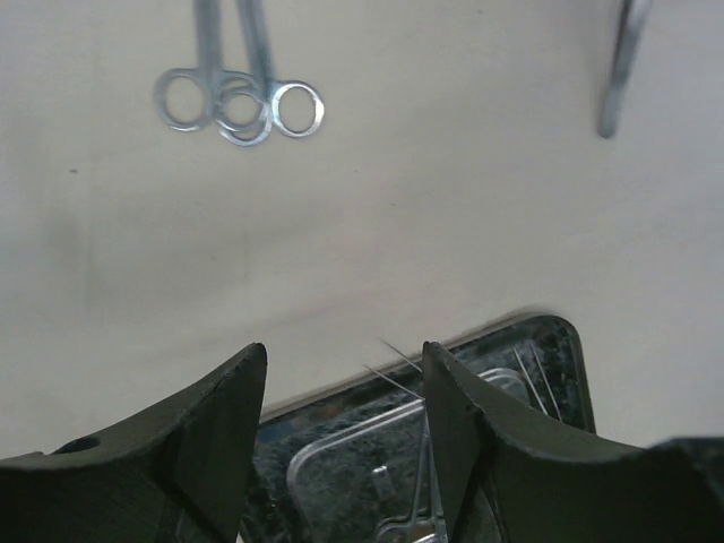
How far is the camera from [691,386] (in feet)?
1.098

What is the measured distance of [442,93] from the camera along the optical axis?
0.244 m

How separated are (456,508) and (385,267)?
0.564 feet

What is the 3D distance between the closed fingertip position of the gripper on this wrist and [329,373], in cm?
12.7

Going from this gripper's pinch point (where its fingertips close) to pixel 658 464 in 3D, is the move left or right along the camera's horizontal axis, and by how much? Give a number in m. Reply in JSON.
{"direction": "right", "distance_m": 0.033}

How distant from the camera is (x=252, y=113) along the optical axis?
0.738ft

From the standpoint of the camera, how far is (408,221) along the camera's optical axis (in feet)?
0.844

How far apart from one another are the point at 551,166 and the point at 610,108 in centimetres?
5.1

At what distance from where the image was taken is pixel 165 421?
0.273 feet

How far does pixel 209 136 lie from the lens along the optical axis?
0.223 metres

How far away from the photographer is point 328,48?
0.740 ft

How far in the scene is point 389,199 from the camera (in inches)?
9.90

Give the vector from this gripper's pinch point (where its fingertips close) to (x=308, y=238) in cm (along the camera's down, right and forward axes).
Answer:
(-4.5, -2.6, 9.9)

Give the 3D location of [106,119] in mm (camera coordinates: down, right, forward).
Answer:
(-76, -127, 212)

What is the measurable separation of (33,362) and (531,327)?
0.290m

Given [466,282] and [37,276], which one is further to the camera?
[466,282]

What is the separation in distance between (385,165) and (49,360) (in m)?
0.209

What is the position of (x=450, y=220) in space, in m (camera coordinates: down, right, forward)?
(-0.033, 0.048, 0.262)

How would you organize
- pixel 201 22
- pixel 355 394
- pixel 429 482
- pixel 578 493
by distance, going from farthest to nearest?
pixel 429 482
pixel 355 394
pixel 201 22
pixel 578 493

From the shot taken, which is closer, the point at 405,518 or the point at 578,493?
the point at 578,493

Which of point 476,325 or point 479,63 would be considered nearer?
point 479,63

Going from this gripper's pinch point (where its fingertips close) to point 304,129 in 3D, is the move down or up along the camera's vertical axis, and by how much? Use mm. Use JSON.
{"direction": "up", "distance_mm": 101}

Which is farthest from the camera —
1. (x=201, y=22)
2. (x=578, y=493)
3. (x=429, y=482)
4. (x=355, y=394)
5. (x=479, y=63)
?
(x=429, y=482)

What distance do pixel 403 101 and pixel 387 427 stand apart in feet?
0.649

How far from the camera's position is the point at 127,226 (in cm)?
22.5

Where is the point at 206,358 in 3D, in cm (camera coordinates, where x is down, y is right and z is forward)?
(4.7, -9.3, 25.1)

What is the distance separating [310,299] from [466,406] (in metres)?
0.175
